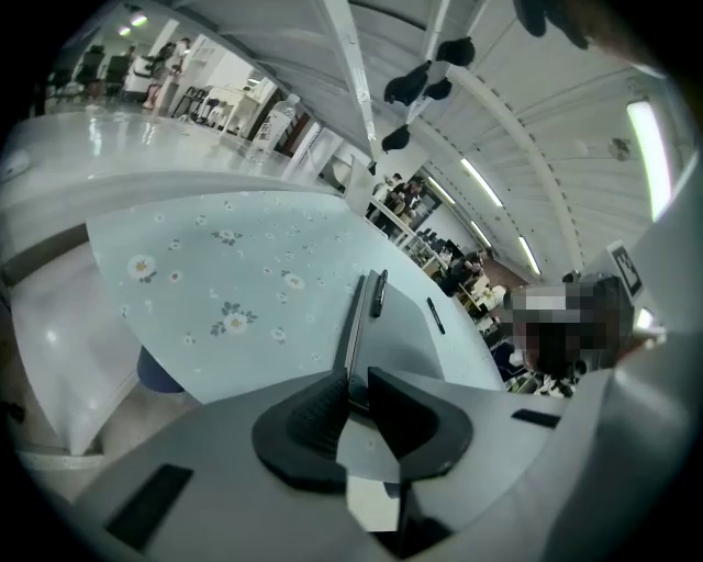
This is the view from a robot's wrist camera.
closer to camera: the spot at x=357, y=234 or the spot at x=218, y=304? the spot at x=218, y=304
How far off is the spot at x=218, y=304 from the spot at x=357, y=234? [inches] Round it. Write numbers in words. sixteen inches
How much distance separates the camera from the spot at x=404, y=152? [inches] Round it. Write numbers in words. one hundred fifty-three inches
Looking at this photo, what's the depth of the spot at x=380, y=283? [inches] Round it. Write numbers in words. ten inches
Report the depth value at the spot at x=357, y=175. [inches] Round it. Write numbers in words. thirty-eight inches
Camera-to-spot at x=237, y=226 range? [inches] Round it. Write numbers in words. six inches
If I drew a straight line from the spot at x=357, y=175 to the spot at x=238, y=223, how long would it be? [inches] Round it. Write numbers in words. forty-two inches
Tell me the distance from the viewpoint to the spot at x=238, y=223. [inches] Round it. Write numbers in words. six inches
